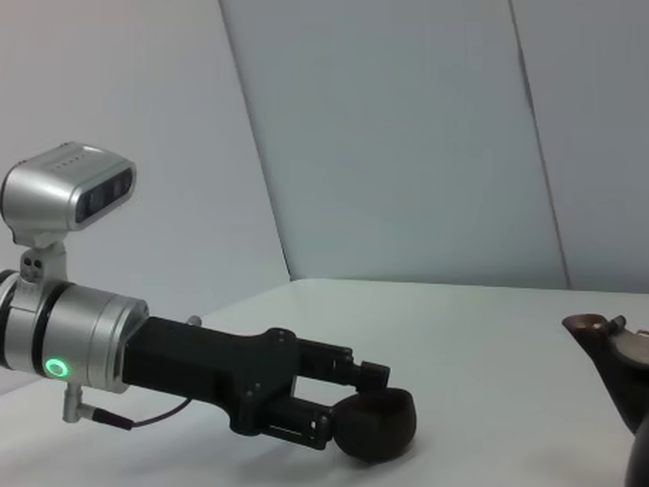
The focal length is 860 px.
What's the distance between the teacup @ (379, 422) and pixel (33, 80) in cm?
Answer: 55.7
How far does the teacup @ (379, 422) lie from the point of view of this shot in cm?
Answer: 46.7
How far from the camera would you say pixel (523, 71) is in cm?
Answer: 71.4
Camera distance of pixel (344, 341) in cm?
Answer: 73.7
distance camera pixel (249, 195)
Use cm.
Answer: 100.6
